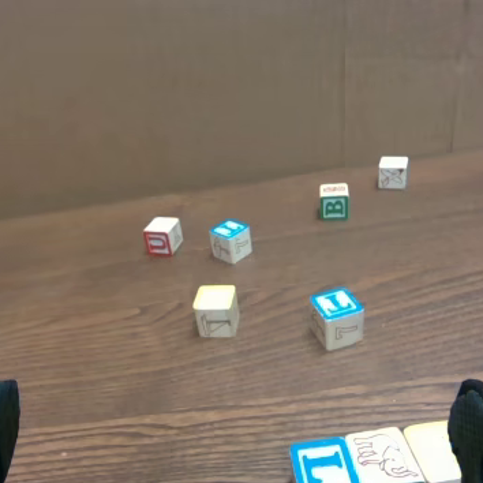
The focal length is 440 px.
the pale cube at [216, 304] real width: 32 millimeters
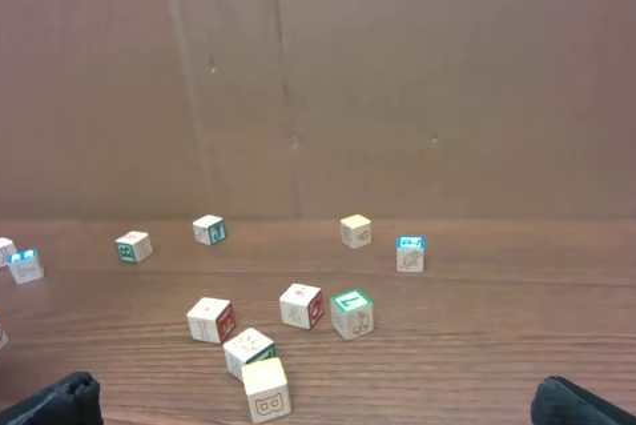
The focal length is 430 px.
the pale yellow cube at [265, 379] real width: 29 millimeters
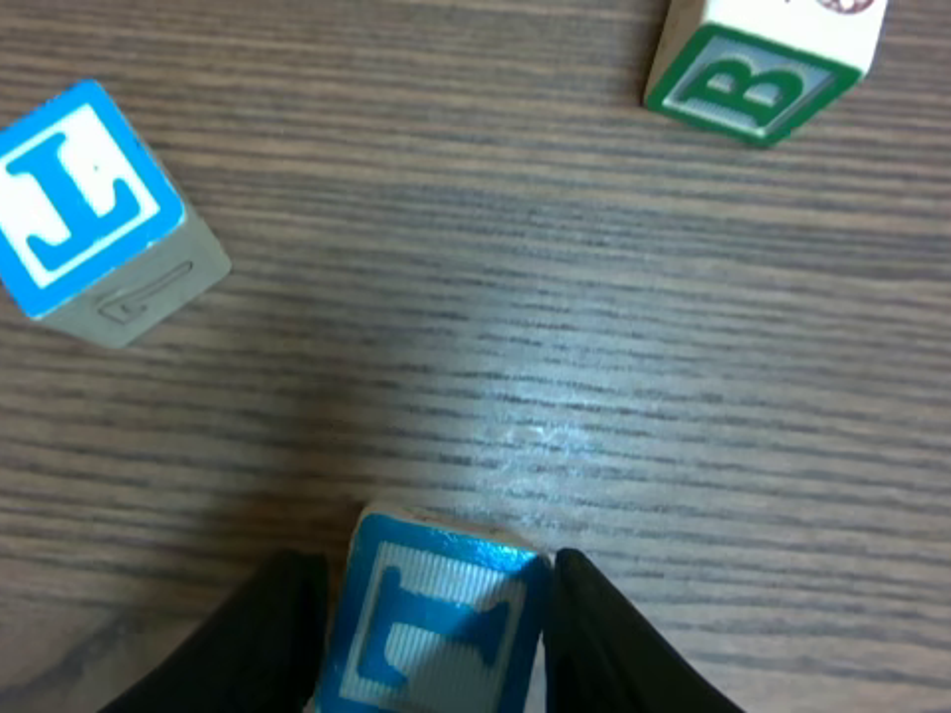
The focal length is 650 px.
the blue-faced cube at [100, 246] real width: 31 millimeters
